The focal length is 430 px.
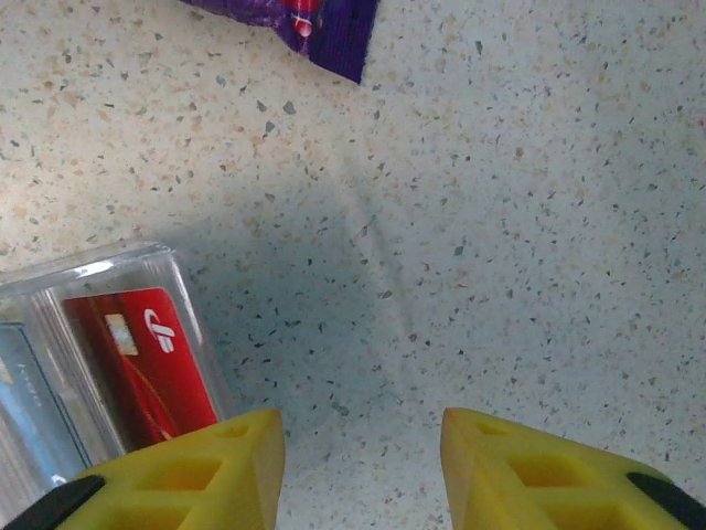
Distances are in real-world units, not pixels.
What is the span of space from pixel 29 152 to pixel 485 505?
15.3 centimetres

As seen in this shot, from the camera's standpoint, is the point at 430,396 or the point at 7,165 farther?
the point at 430,396

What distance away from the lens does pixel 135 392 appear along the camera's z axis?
10.7cm

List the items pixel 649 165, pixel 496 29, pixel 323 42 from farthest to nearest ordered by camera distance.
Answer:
pixel 649 165 → pixel 496 29 → pixel 323 42

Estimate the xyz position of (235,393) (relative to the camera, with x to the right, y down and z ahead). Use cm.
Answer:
(-4.3, 4.4, 15.4)

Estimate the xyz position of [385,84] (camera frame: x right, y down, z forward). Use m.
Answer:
(0.010, -0.063, 0.146)

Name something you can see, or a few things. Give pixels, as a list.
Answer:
- clear case [110,263]

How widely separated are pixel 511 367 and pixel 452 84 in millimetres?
110

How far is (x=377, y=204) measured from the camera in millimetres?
152

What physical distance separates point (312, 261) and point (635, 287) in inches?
5.32

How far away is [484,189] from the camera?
159mm

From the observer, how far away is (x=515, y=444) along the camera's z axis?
0.236 feet

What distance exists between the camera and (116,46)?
0.129 meters

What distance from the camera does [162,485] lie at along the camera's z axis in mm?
70

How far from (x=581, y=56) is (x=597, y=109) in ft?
0.066

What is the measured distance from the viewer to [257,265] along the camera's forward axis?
14.8 centimetres

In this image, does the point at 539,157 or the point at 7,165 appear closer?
the point at 7,165

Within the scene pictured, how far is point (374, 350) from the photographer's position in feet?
0.529
